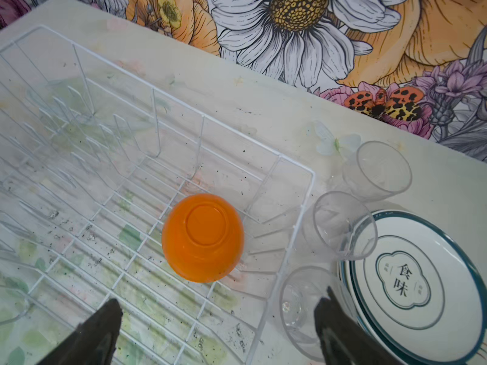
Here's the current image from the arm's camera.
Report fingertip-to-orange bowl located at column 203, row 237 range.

Roughly 14.9 cm.

